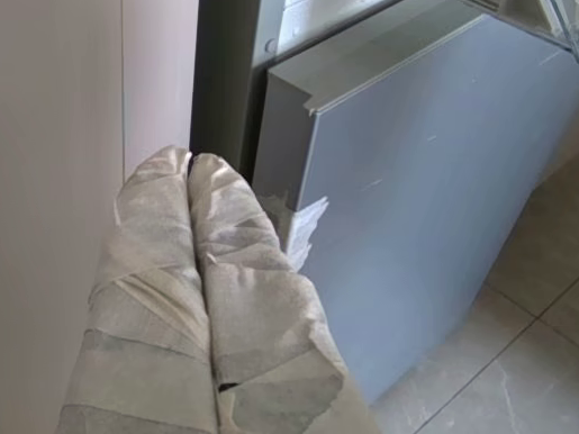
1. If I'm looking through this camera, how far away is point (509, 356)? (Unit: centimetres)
~144.0 cm
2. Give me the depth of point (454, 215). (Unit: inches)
~37.0 in
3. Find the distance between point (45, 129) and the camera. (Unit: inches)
~17.6 in
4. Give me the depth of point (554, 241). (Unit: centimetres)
~166.4 cm
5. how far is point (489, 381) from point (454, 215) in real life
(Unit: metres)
~0.560 m
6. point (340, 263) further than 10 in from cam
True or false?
true
